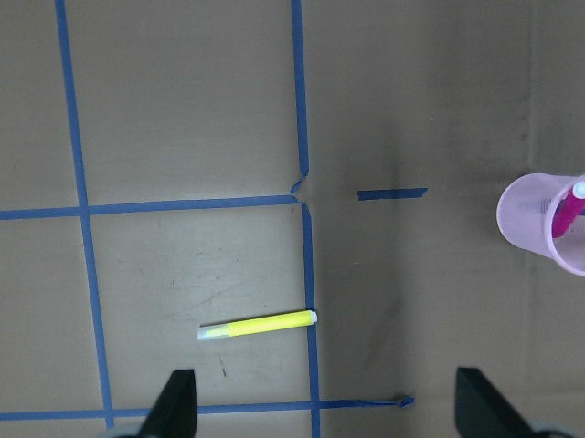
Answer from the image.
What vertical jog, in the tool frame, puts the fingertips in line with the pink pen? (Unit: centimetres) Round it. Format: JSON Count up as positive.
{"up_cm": 4}

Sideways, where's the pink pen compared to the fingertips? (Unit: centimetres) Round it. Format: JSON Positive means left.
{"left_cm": -23}

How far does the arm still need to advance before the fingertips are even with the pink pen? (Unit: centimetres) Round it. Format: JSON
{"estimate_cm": 22}

